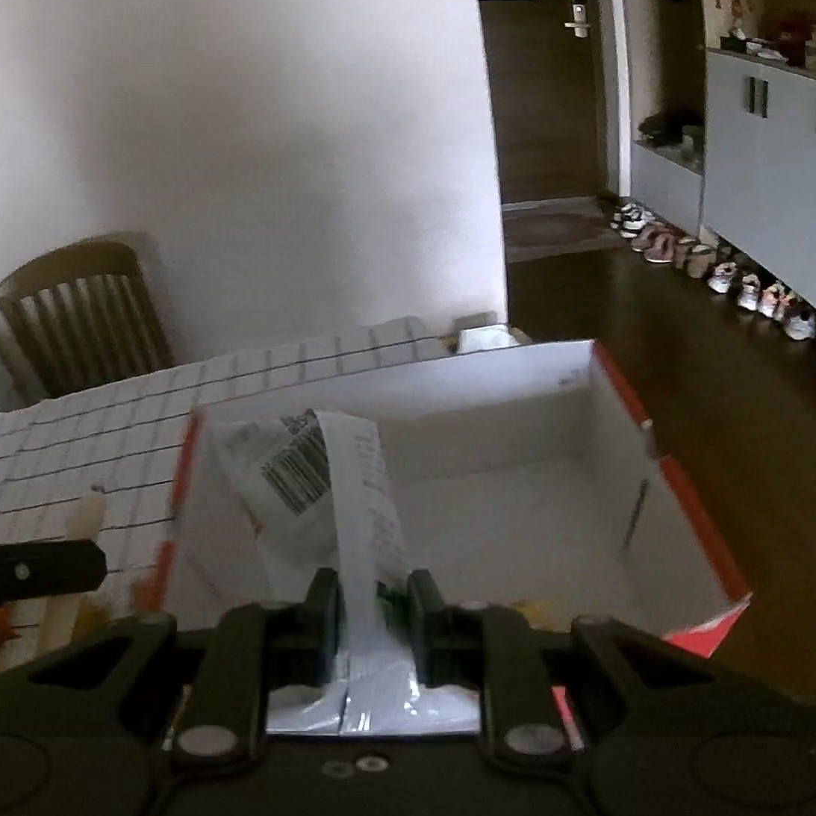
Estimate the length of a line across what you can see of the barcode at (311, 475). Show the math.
Actual size ≈ 1.8 cm
Opposite edges: (287, 447), (325, 492)
Apparent size = √((325 - 287)² + (492 - 447)²) = 59 px
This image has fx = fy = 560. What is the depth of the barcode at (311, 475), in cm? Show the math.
Distance = focal length · actual size / apparent size = 560 · 1.8 / 59 = 17.1 cm
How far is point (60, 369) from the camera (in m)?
1.236
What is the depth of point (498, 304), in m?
1.317
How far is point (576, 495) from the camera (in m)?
0.384
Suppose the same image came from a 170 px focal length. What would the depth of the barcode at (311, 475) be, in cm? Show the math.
Distance = focal length · actual size / apparent size = 170 · 1.8 / 59 = 5.2 cm
